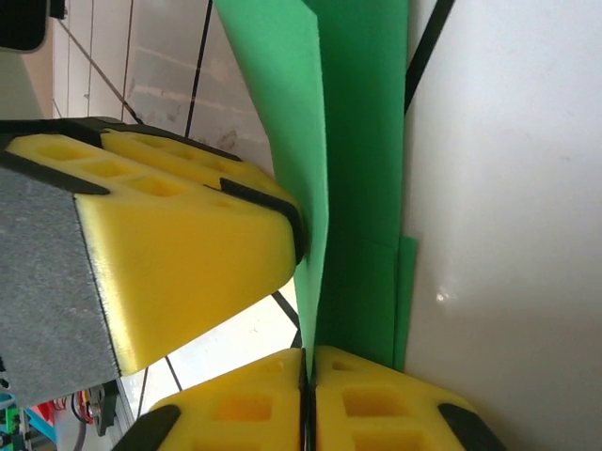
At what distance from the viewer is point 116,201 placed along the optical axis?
0.201 ft

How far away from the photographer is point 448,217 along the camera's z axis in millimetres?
71

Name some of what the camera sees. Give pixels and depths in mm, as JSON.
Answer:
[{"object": "paper", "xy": [363, 141], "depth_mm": 82}]

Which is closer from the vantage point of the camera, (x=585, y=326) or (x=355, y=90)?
(x=585, y=326)

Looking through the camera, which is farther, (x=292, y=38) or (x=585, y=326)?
(x=292, y=38)

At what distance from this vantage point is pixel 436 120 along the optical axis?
0.07 metres

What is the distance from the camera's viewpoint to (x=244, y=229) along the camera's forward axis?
0.240 ft

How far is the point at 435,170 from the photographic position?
72mm

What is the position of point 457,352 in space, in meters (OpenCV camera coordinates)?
(0.030, 0.024, 0.072)

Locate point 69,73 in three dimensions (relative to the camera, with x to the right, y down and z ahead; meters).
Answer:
(-0.235, -0.159, 0.374)

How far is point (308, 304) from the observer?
0.09 meters

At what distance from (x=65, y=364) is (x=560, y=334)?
0.288 feet

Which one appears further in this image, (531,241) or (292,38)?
(292,38)

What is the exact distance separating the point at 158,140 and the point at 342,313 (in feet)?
0.25

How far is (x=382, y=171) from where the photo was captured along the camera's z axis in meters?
0.08

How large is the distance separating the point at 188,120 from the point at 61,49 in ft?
1.15

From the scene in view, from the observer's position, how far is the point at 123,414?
0.964ft

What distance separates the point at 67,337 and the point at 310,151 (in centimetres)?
6.1
